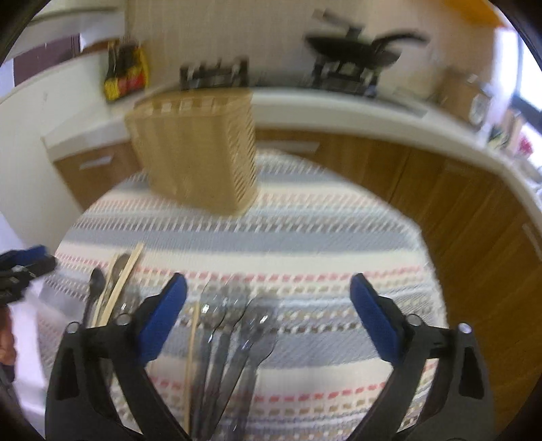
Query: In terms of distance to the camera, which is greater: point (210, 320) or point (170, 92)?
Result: The farther one is point (170, 92).
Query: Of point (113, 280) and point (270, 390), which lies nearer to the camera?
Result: Looks like point (270, 390).
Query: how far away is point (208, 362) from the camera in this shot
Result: Its depth is about 15.1 cm.
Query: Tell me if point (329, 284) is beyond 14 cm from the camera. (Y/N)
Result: Y
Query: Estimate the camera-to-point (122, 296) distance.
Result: Somewhere near 18.6 cm.
